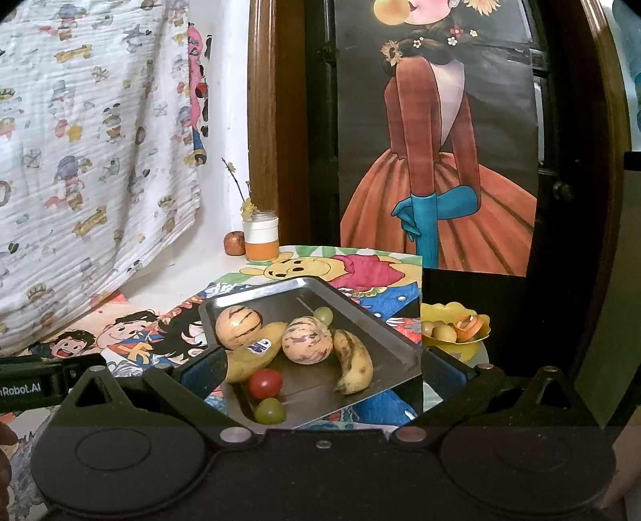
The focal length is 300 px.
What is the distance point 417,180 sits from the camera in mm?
792

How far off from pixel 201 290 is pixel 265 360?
0.29 metres

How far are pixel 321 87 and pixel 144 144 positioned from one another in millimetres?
570

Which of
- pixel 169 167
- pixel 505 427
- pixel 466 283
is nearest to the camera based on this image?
pixel 505 427

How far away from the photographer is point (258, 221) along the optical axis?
24.99 inches

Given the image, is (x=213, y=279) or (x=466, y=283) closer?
(x=213, y=279)

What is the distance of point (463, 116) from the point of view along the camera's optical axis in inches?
26.81

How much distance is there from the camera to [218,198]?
713 mm

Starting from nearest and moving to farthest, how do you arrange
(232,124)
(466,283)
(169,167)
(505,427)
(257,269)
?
1. (505,427)
2. (169,167)
3. (257,269)
4. (232,124)
5. (466,283)

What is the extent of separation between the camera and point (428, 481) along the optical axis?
41mm

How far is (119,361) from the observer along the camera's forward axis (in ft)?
0.96

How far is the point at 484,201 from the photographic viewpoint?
29.30 inches

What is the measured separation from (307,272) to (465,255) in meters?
0.50

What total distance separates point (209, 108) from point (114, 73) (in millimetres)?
312

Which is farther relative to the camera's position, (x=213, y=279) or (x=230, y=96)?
(x=230, y=96)

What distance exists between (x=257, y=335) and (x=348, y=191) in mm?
655

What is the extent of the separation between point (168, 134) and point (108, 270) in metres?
0.29

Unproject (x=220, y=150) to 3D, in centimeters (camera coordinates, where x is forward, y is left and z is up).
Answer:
(69.3, 26.5, 32.5)

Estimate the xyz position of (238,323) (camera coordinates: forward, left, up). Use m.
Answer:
(0.321, 0.094, -0.052)

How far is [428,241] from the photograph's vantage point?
2.754 feet

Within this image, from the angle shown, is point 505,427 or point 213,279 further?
point 213,279

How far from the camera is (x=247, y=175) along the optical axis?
2.376 ft

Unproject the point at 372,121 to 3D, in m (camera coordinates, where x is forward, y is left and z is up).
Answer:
(0.774, -0.140, 0.447)
